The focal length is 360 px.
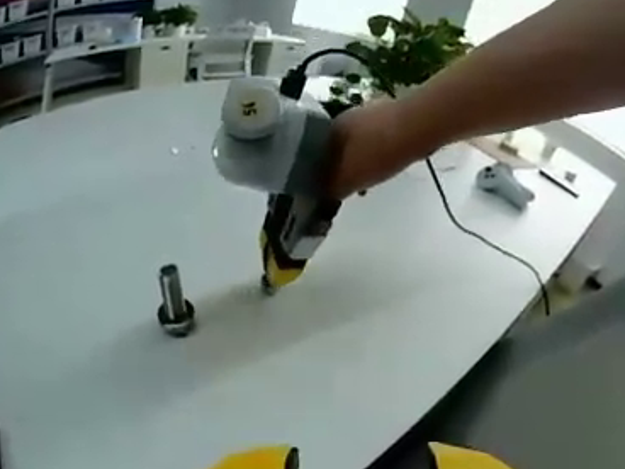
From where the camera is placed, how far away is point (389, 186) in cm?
65.1

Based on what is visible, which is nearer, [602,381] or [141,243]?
[602,381]

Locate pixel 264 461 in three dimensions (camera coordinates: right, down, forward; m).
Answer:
(-0.016, 0.064, 0.087)

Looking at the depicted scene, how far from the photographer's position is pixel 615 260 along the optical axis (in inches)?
71.35

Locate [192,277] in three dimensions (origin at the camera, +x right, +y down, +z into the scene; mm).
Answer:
(-132, 44, 377)

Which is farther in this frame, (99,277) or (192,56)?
(192,56)

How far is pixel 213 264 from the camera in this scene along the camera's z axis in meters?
0.399

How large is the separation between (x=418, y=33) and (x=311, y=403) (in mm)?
1115

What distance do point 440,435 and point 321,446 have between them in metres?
0.113

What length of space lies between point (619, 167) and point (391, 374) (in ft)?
8.079

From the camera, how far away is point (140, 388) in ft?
0.847

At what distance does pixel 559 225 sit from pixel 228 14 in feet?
16.929

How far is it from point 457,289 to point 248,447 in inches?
12.74

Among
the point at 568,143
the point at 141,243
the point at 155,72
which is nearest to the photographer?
the point at 141,243

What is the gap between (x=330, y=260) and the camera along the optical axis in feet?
1.435

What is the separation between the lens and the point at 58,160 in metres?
0.576

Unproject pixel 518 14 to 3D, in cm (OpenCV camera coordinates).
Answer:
(151.8, -182.2, 208.5)

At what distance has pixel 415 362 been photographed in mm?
324

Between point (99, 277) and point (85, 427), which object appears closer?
point (85, 427)

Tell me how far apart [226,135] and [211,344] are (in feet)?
0.608

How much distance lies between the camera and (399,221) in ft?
1.790

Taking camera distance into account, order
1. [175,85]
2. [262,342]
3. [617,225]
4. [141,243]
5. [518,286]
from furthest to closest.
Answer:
1. [617,225]
2. [175,85]
3. [518,286]
4. [141,243]
5. [262,342]

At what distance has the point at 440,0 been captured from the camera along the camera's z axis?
2.577 meters
